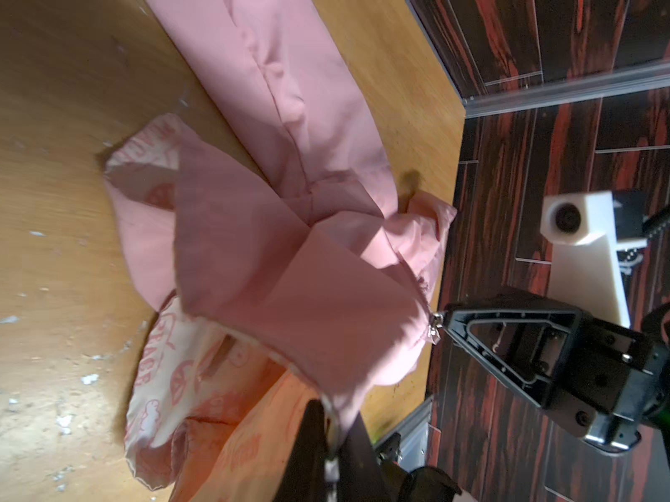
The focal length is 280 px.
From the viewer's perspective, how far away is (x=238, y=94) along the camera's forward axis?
232mm

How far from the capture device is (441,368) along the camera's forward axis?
75.3 centimetres

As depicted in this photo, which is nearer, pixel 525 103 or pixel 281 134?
pixel 281 134

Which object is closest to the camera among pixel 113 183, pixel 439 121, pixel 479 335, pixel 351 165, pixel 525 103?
pixel 113 183

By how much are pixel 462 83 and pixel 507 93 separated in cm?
11.1

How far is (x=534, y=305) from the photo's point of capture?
188 mm

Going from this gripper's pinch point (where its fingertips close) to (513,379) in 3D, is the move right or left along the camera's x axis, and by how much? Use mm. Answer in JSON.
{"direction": "right", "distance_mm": 122}

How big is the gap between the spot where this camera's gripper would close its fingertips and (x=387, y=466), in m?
0.54

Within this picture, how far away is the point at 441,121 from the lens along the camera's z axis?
0.61 m

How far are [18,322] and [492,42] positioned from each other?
0.74 metres

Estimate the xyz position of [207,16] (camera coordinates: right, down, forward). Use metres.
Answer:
(-0.093, -0.160, 0.208)

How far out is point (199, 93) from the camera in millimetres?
221

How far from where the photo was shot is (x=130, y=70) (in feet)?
0.61

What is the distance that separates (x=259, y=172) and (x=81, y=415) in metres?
0.22

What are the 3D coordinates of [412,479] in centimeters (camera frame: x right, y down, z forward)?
(13.1, 36.4, 47.6)

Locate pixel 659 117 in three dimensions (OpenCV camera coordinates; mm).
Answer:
(619, -240, 553)

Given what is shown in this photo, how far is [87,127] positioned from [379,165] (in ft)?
0.93

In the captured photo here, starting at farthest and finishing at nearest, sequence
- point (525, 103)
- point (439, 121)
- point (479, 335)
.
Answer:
point (525, 103)
point (439, 121)
point (479, 335)

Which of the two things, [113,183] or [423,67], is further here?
[423,67]

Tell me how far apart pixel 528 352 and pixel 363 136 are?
260 mm

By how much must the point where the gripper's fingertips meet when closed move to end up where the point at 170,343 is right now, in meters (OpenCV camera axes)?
(-0.122, 0.014, 0.118)

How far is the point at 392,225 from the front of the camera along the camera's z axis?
417mm

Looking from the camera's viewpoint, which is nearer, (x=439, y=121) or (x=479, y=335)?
(x=479, y=335)

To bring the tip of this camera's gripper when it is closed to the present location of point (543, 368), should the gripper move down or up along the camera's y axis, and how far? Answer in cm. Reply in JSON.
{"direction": "down", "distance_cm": 1.9}

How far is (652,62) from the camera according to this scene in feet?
1.77

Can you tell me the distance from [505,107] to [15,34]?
0.84m

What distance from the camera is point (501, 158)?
711mm
